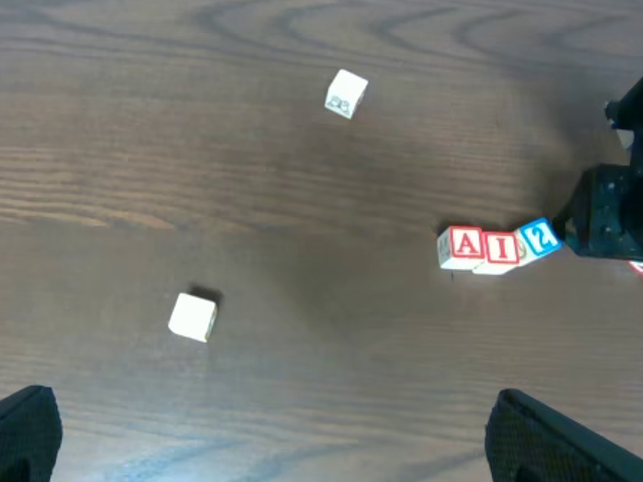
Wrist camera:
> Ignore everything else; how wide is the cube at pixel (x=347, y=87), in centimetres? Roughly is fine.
3 centimetres wide.
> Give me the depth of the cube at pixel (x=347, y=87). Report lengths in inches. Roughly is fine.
Its depth is about 18 inches.
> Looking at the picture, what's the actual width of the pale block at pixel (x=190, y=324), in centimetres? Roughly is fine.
It measures about 3 centimetres.
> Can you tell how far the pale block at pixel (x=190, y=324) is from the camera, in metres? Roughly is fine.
Around 0.38 metres.
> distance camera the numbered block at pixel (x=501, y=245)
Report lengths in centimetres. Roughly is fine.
I'd estimate 41 centimetres.
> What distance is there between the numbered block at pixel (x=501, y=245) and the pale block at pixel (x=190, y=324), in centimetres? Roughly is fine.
Roughly 27 centimetres in a straight line.
